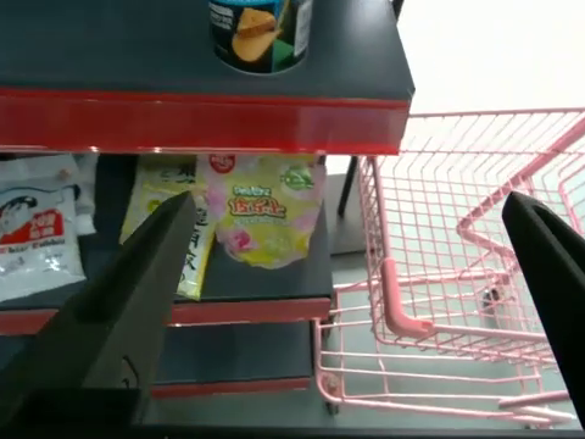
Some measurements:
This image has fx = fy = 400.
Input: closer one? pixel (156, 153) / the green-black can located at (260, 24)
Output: The green-black can located at (260, 24).
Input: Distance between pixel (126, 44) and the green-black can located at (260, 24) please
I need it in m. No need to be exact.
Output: ~0.10m.
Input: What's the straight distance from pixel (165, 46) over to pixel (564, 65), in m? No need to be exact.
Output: ~2.29m.
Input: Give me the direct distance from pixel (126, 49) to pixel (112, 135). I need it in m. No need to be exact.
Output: ~0.06m.
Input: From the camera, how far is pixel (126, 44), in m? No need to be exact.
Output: ~0.27m.
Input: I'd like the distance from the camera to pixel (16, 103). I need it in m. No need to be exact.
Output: ~0.25m.
